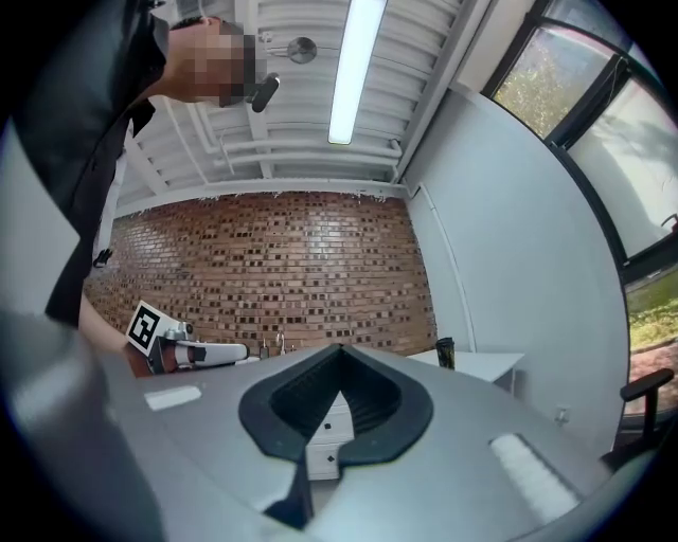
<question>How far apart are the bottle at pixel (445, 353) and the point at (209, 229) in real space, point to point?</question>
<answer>approximately 211.8 cm</answer>
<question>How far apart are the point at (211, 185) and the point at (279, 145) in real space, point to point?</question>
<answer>approximately 94.1 cm</answer>
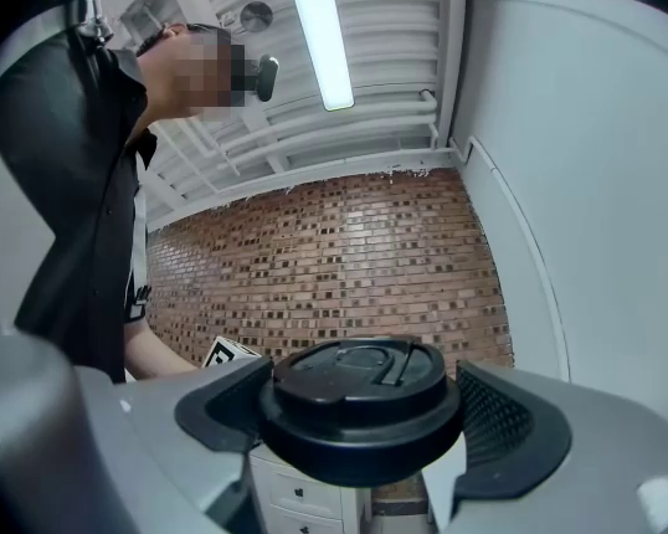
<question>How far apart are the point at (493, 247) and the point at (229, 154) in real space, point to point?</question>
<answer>approximately 233.7 cm</answer>
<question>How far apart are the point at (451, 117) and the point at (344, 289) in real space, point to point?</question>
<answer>approximately 163.7 cm</answer>
